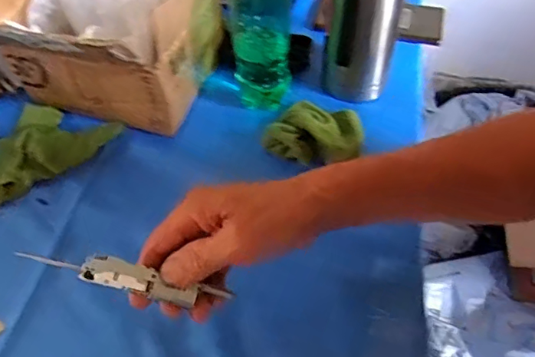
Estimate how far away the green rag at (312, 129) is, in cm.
54.0
